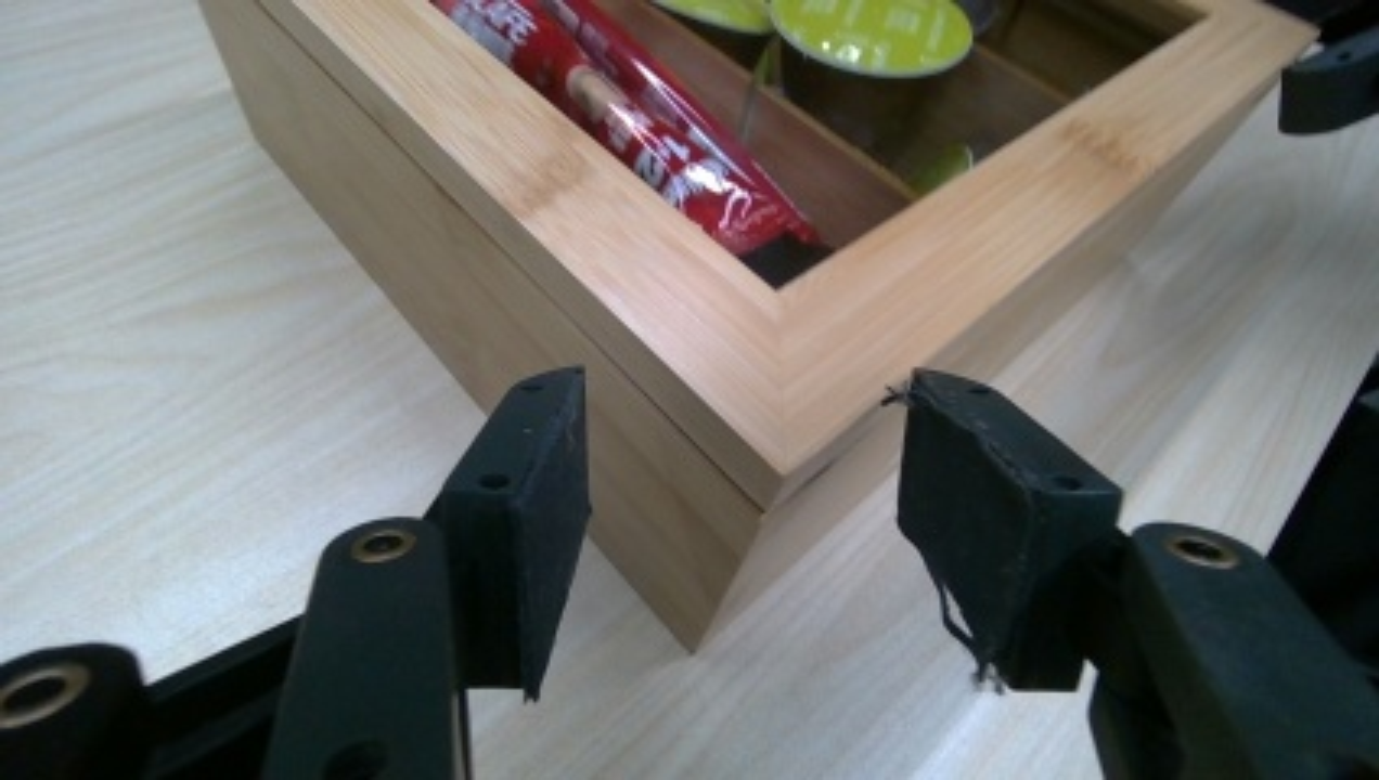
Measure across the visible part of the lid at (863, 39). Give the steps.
True span: about 4.8 cm
Edge pixels: (788, 39), (970, 39)
Span in the image = 970 - 788 = 182 px
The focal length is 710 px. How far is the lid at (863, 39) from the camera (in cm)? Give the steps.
Distance from the camera = focal length * true span / span in the image = 710 * 4.8 / 182 = 18.7 cm
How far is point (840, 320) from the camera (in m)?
0.110
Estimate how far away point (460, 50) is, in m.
0.140
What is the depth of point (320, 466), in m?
0.178
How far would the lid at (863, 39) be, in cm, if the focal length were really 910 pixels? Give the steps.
Distance from the camera = focal length * true span / span in the image = 910 * 4.8 / 182 = 24.0 cm
